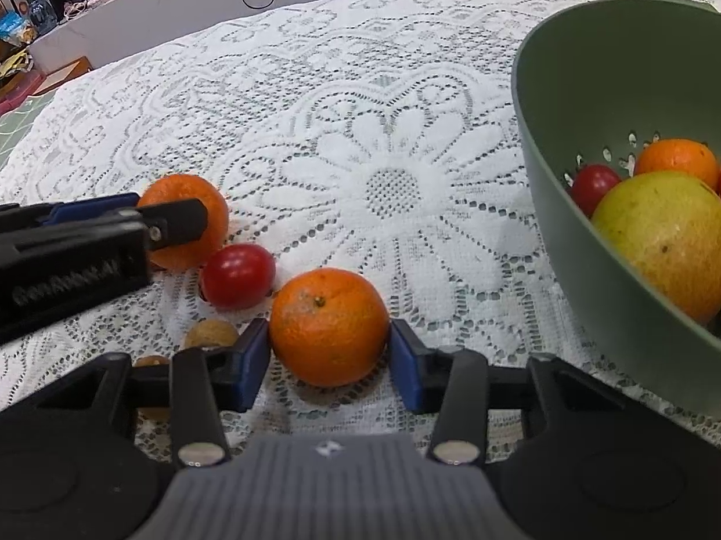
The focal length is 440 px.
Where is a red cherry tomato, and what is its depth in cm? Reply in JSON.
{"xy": [237, 275], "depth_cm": 18.6}
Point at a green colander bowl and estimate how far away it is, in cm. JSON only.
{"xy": [598, 79], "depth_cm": 17.5}
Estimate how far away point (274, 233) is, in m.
0.23
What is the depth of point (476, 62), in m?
0.29
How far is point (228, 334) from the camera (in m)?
0.17
